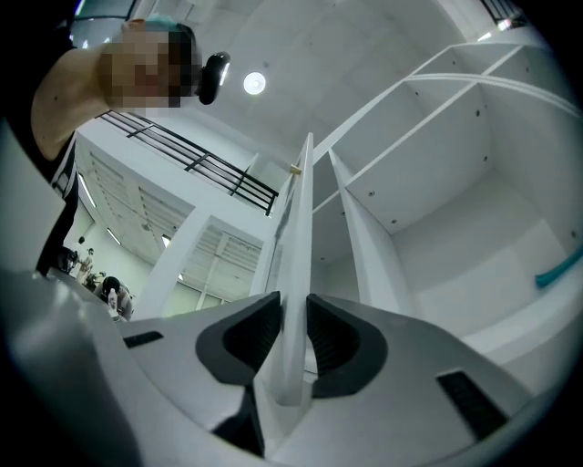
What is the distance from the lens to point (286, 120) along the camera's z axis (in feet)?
11.034

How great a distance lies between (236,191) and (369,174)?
244.4 cm

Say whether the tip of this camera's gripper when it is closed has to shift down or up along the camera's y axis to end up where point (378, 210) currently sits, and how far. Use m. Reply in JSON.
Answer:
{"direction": "up", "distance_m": 0.102}

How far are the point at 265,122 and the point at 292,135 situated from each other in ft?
2.918

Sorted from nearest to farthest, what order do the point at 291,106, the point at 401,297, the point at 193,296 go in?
1. the point at 401,297
2. the point at 291,106
3. the point at 193,296

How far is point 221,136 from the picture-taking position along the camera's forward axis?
3.230 meters

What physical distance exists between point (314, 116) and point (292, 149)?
118.9cm

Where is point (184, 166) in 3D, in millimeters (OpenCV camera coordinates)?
(-1879, -1089, 1892)

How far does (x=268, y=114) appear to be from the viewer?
3201mm

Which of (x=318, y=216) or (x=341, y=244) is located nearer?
(x=318, y=216)

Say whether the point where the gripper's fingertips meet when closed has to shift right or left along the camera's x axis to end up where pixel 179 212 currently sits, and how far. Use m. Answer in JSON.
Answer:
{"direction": "left", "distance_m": 1.988}

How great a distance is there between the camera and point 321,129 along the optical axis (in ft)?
11.574

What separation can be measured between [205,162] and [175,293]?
18.417 ft

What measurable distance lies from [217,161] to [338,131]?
2279 millimetres

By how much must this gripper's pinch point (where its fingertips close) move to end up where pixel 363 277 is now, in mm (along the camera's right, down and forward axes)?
(97, 9, 53)

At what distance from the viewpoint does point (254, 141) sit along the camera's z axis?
340.8 cm

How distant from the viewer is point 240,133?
329.1cm

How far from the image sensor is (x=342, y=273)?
474 millimetres

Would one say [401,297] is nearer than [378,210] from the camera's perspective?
Yes

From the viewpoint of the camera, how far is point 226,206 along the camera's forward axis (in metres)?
1.775

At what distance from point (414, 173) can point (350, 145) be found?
326 millimetres

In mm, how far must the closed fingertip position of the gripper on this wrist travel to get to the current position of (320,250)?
393

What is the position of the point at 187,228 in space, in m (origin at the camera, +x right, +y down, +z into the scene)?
(-1.174, -0.011, 1.305)

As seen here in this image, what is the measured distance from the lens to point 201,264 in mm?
3138

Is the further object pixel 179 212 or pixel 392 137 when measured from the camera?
pixel 179 212

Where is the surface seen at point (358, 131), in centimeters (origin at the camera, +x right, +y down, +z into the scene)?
(24.7, -37.1, 43.0)

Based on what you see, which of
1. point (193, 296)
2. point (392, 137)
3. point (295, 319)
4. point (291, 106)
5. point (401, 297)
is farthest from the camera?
point (193, 296)
